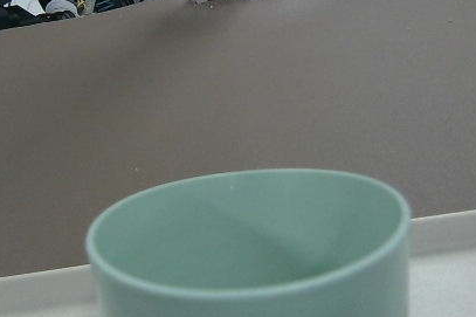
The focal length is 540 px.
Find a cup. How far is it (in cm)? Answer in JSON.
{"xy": [250, 276], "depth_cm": 20.0}
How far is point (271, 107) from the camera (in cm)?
35.4
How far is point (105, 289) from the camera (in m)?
0.157
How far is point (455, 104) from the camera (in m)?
0.325
